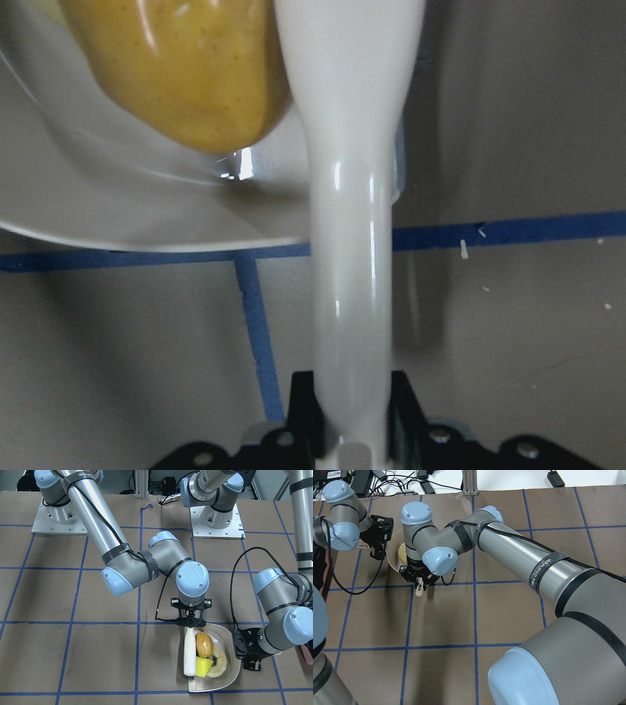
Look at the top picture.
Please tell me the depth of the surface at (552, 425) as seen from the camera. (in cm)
Around 20.0 centimeters.
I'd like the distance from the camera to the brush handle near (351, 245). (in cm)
Around 12.7 centimeters.
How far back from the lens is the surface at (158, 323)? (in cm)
Around 21.5 centimeters.
